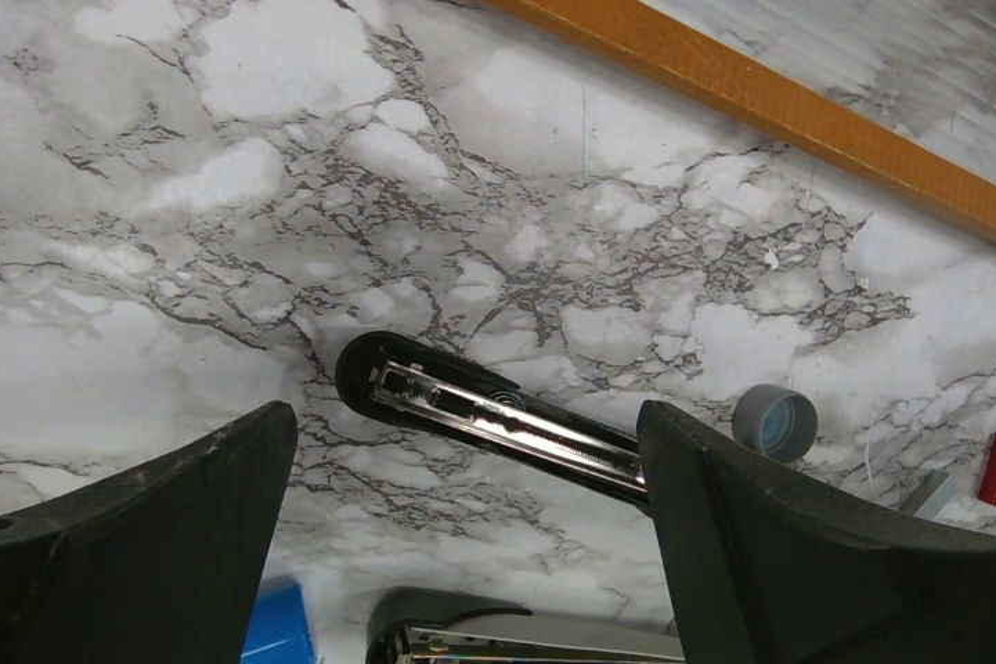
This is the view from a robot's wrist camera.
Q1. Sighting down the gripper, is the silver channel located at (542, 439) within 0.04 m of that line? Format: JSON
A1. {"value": false}

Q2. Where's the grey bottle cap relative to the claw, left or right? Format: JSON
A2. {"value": "right"}

